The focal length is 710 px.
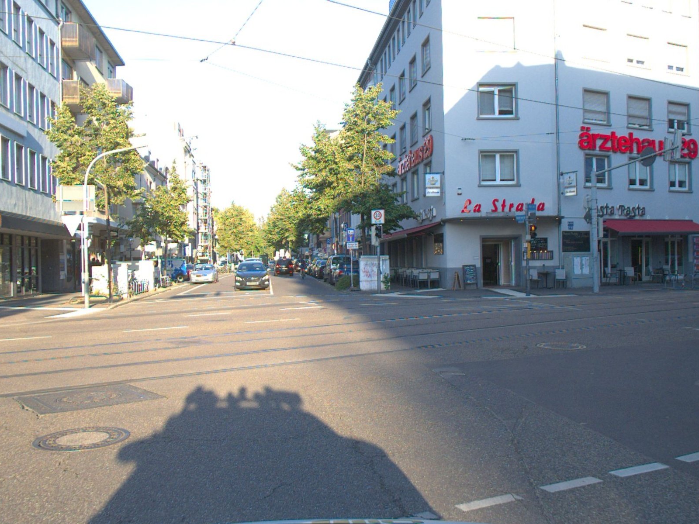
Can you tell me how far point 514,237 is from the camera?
114 feet

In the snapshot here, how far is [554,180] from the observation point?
34.5 metres

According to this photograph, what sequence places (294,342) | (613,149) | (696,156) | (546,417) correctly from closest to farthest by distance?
(546,417) → (294,342) → (613,149) → (696,156)

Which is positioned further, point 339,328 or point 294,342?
point 339,328

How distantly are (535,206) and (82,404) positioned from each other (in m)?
24.9

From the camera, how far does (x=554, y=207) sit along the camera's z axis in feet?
113

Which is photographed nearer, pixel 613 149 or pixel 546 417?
pixel 546 417

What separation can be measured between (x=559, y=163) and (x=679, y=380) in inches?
1080

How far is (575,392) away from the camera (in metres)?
7.92

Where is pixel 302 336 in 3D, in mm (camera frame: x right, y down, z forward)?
(-893, 1367, 13546)

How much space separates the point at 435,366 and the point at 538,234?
1032 inches

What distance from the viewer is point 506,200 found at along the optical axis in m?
34.2

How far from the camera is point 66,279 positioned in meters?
38.9

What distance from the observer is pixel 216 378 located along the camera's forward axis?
8889 millimetres

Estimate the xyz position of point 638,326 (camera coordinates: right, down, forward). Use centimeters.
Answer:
(584, 125, 1441)

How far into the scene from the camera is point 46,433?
5.99m

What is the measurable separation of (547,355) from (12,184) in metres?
27.2

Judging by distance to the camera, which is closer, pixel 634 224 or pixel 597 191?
pixel 597 191

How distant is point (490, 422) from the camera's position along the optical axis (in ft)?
21.1

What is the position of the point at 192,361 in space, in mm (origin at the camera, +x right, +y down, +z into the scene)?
(-2318, 1398, 10360)

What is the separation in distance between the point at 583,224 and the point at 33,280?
27061mm

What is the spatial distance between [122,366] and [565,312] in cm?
1179

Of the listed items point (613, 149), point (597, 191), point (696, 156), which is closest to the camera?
point (597, 191)
